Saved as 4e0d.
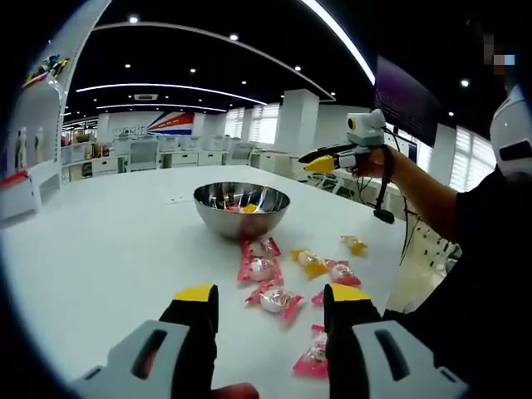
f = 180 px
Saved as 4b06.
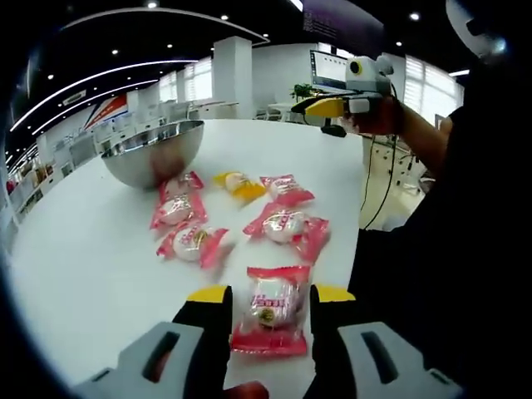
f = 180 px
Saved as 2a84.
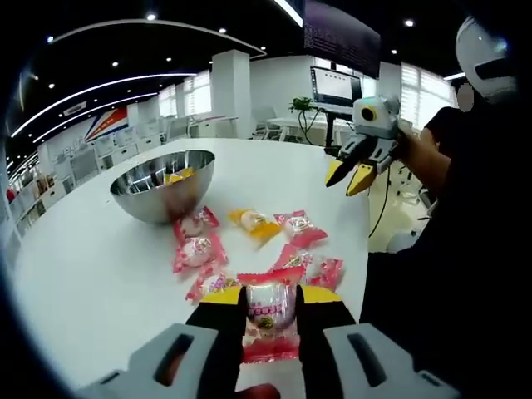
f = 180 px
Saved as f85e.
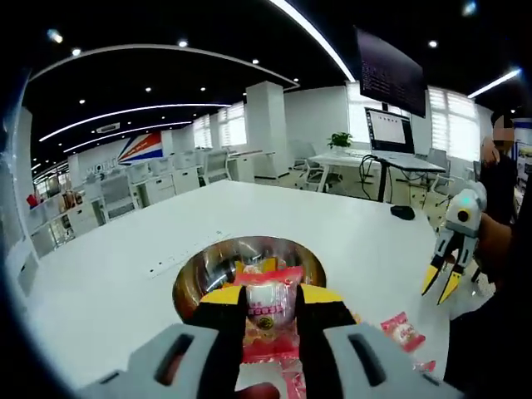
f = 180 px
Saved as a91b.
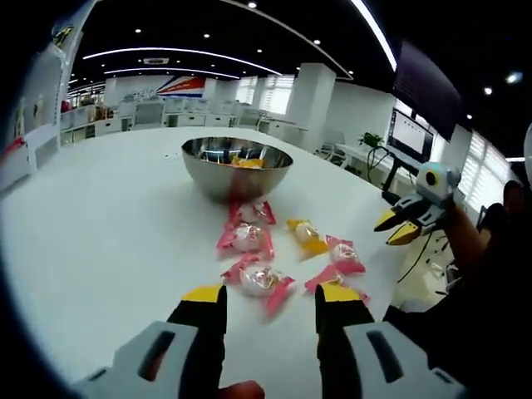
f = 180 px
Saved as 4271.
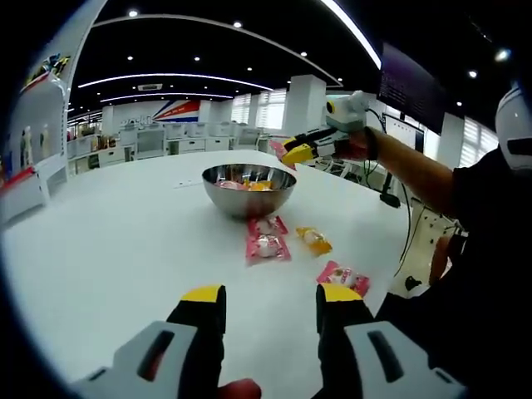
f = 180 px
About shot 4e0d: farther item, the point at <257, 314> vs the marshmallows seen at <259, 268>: marshmallows seen at <259, 268>
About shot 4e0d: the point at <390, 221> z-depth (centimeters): 57
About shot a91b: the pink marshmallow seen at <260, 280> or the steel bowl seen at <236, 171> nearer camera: pink marshmallow
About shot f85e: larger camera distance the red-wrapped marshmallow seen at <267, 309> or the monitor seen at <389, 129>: monitor
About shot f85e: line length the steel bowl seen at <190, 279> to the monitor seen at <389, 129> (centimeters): 100
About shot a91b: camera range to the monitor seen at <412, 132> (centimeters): 67
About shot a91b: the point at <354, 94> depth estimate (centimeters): 391
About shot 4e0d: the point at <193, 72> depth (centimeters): 322
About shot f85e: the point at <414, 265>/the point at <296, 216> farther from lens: point at <296, 216>
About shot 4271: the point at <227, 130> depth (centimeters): 252
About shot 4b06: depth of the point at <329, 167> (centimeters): 32
